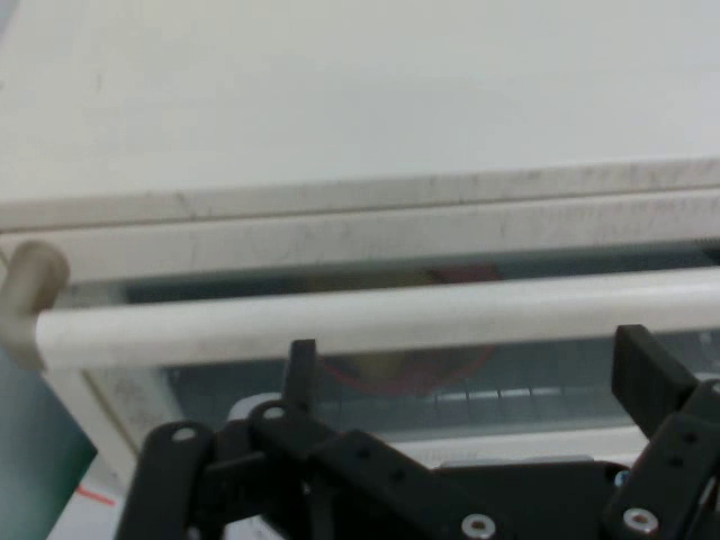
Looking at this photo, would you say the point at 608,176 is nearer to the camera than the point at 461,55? Yes
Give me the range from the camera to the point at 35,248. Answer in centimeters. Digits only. 27.6
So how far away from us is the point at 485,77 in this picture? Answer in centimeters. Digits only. 31.1
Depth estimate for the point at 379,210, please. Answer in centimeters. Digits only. 27.6
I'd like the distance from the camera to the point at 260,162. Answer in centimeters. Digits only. 28.1
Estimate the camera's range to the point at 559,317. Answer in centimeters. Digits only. 26.6
